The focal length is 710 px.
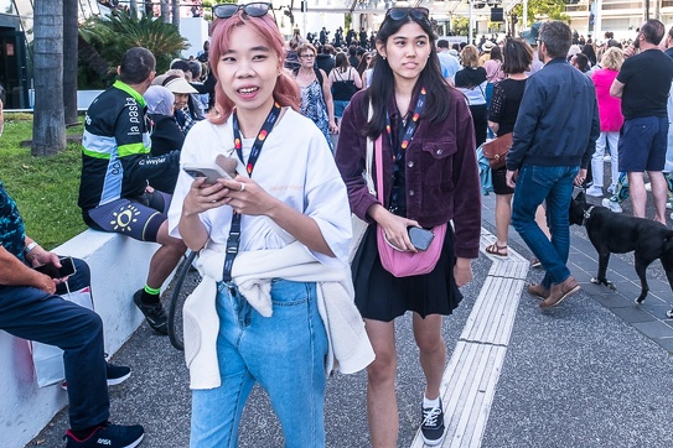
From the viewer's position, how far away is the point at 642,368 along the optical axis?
438cm

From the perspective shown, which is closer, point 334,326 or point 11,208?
point 334,326

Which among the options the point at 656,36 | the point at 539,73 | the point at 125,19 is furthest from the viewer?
the point at 125,19

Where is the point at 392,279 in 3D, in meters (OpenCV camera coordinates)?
(0.23, 0.22, 2.87)

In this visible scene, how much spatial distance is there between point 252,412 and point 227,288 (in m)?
1.83

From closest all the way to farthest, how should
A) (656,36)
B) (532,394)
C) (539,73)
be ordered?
(532,394) → (539,73) → (656,36)

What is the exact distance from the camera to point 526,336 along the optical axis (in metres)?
4.90

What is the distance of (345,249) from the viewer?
2.20 metres

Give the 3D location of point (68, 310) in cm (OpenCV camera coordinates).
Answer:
(-126, 40, 331)

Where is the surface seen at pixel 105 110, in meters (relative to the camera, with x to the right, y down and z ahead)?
(-1.56, -0.77, 4.78)

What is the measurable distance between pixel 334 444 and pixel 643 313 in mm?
3010

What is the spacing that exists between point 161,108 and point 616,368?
4552 millimetres

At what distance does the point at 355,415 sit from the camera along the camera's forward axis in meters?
3.81

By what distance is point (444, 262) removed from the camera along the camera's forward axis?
2992 mm

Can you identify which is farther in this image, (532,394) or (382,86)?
(532,394)

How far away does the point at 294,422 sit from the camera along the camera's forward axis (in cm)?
228

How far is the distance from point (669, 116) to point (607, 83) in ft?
3.39

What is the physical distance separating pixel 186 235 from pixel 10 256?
132cm

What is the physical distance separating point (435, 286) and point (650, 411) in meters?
1.73

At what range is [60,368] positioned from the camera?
137 inches

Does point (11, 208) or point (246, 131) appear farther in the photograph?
point (11, 208)

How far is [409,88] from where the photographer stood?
9.51ft

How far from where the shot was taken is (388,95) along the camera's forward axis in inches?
114
